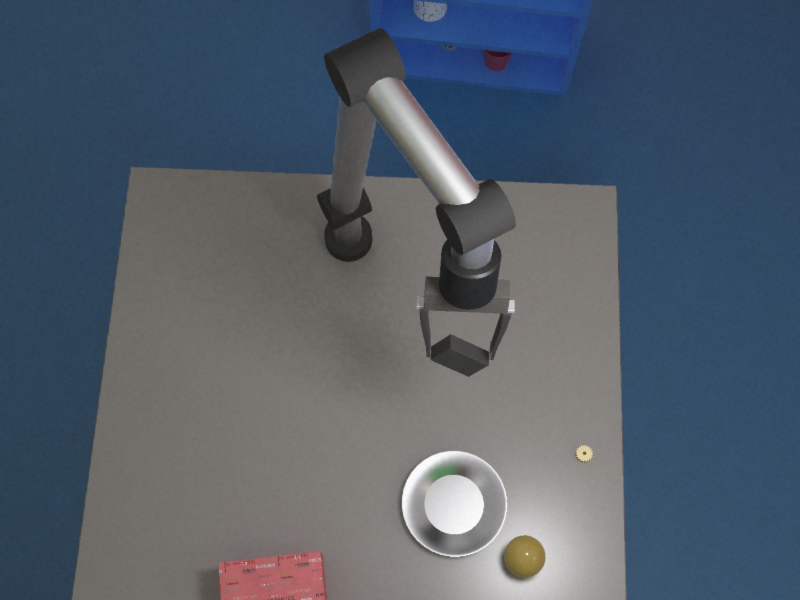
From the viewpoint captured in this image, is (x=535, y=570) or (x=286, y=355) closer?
(x=535, y=570)

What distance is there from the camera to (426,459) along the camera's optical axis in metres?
1.847

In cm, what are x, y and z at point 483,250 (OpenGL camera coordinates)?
(9.9, 5.9, -130.7)

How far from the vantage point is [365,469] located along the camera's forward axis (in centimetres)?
186.0

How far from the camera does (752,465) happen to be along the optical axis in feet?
8.533

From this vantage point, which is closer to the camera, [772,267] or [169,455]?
[169,455]

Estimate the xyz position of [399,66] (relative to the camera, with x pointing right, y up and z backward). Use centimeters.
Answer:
(-0.1, 26.2, -123.6)

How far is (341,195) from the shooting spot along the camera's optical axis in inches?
67.28

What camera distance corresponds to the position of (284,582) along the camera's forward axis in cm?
173.6

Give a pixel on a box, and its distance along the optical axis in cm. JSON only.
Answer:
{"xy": [459, 355], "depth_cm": 152.6}

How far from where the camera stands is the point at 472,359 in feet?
5.030

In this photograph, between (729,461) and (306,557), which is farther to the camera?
(729,461)

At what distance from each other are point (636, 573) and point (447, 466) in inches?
34.72

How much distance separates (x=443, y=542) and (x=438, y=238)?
0.543 m

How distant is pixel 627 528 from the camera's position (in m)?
2.553

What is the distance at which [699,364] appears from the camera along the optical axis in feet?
8.801

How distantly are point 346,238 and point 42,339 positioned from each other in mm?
1126

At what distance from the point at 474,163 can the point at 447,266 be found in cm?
156.2
